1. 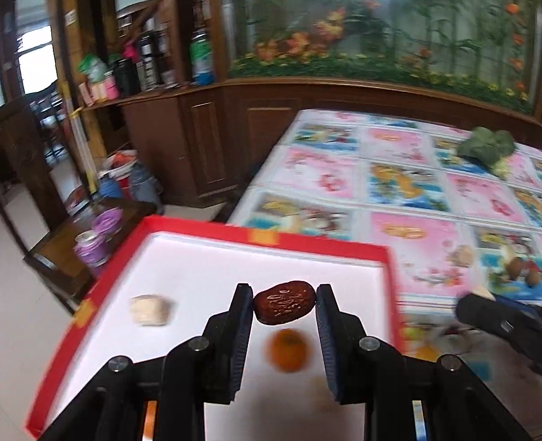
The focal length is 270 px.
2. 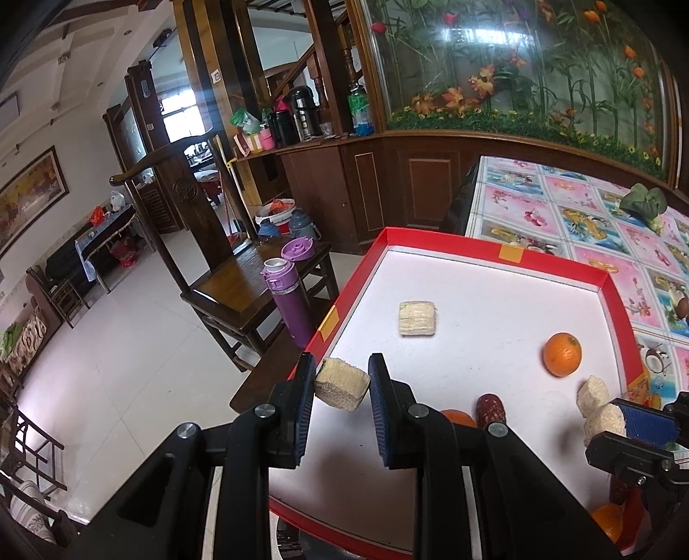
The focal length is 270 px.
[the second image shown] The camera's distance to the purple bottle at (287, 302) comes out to 490 millimetres.
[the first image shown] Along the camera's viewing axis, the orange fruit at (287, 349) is 173 millimetres out.
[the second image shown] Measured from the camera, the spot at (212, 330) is 955 millimetres away.
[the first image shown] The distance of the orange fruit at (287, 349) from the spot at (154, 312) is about 109 millimetres.
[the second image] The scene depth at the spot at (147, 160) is 613 millimetres.
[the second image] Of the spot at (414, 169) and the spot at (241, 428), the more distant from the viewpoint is the spot at (414, 169).
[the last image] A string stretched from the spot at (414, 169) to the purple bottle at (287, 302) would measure 1164 millimetres.
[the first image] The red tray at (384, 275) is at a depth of 244 millimetres.
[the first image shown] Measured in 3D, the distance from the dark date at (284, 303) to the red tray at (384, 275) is 168 millimetres.
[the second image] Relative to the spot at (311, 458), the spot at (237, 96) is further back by 1271 millimetres.
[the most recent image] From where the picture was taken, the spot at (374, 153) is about 1304 millimetres away.
